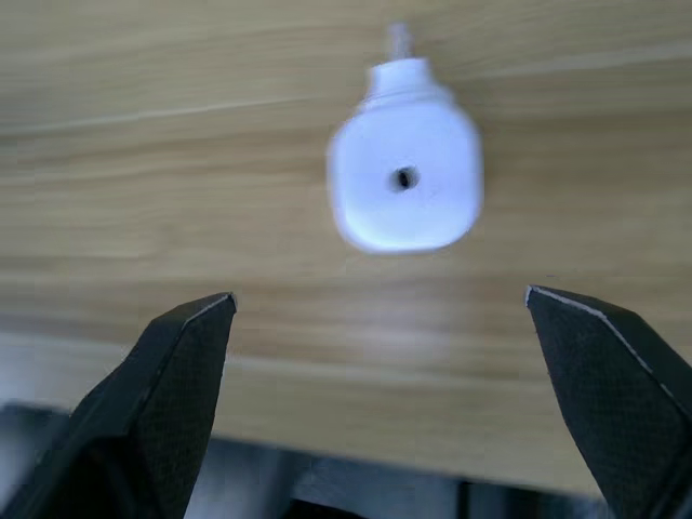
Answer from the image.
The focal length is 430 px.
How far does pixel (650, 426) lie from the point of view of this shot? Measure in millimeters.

64 mm.

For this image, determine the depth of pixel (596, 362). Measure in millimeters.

76 mm.

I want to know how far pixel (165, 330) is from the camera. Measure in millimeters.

75 mm.

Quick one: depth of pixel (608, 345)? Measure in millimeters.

73 mm.

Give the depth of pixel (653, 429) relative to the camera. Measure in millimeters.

63 mm.

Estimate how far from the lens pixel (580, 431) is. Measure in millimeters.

82 mm.

